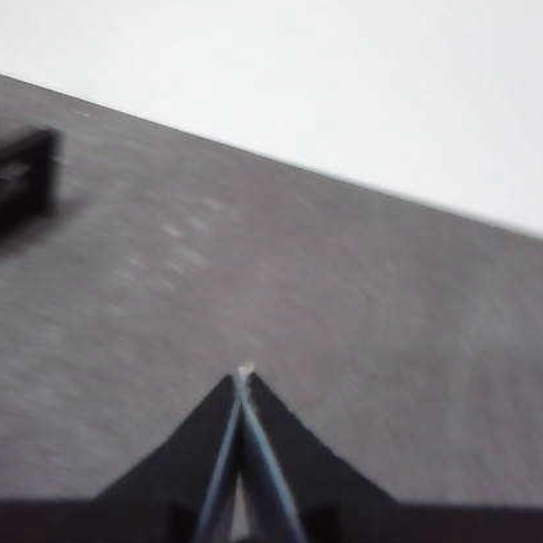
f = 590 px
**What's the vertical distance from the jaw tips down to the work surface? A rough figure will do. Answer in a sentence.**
The drop is 17 centimetres.

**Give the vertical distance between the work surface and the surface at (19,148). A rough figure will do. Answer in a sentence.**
Its height is 7 centimetres.

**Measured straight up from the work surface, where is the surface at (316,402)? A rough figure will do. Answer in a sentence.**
Its height is 0 centimetres.

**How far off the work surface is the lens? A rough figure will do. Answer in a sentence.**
The camera is at 26 centimetres.

